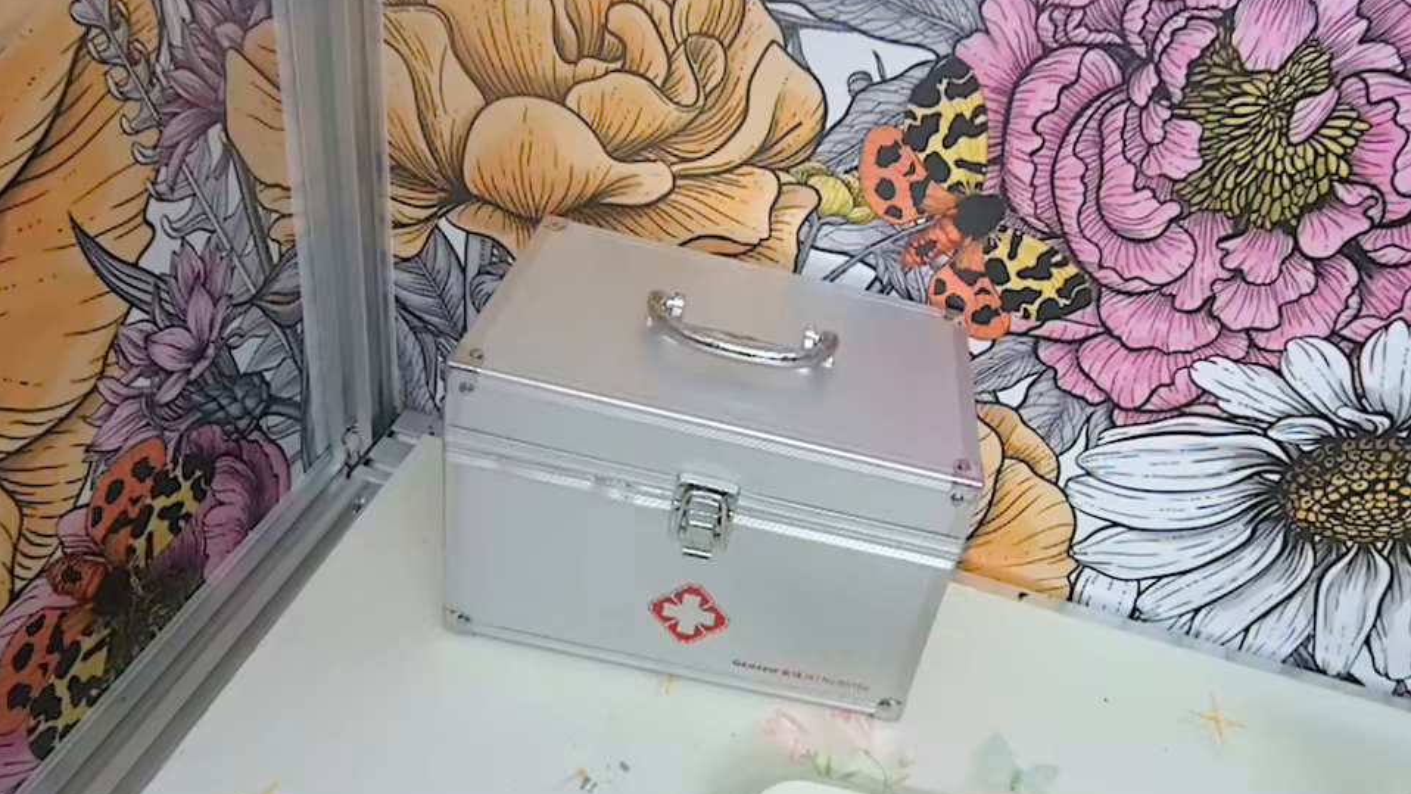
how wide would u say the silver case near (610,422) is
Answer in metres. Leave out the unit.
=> 0.249
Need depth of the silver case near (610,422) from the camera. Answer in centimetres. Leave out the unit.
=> 45.4
